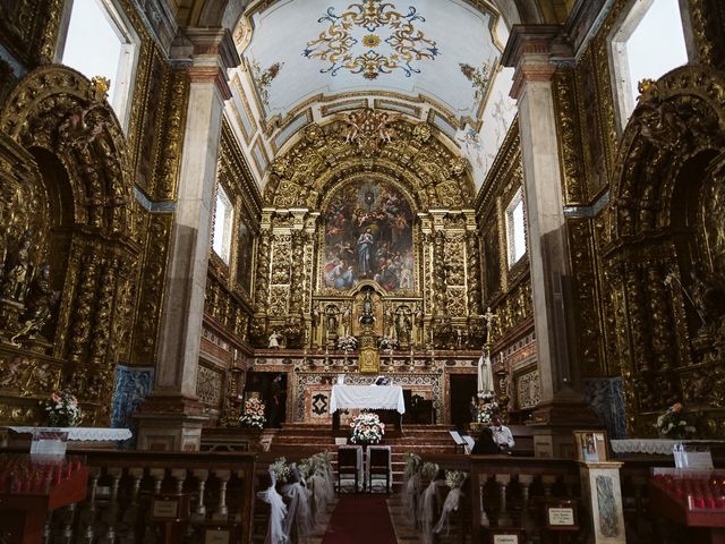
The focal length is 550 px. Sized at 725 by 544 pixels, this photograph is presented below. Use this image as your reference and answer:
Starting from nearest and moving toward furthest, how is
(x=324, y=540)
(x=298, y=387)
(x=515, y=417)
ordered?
(x=324, y=540)
(x=515, y=417)
(x=298, y=387)

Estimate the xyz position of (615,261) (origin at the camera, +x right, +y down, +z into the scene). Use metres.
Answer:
(3.63, -0.15, 7.95)

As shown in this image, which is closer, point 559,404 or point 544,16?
point 559,404

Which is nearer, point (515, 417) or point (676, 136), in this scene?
point (676, 136)

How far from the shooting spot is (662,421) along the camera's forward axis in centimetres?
634

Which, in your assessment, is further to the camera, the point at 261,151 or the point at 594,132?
the point at 261,151

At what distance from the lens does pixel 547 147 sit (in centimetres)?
973

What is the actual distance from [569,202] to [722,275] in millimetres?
3434

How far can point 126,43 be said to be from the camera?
9.34 metres

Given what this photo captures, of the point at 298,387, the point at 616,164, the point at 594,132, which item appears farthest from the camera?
the point at 298,387

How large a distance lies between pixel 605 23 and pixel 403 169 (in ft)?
36.5

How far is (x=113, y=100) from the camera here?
913 centimetres

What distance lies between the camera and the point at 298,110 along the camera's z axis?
18.9 metres

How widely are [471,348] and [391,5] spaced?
10.4 metres

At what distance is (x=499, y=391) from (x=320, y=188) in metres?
9.18

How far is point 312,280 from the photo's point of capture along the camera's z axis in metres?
18.8

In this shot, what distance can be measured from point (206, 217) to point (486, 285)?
10615 mm

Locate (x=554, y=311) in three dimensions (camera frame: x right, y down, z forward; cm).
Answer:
(307, 63, 888)

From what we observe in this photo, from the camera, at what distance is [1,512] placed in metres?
4.02

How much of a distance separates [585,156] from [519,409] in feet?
23.6

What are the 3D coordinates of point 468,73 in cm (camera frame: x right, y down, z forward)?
(303, -569, 1588)

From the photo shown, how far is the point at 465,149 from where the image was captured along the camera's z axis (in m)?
19.1
